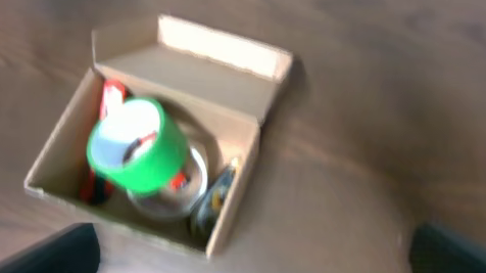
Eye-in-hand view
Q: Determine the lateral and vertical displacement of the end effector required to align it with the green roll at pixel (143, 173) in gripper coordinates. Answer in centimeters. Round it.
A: 10cm left, then 10cm down
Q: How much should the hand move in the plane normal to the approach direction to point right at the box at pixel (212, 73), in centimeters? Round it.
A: 5cm left, then 4cm down
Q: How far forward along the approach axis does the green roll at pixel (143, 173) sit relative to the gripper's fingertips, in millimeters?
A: 195mm
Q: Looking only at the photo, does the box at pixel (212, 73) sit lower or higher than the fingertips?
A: higher
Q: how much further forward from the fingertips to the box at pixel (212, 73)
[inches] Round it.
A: 13in
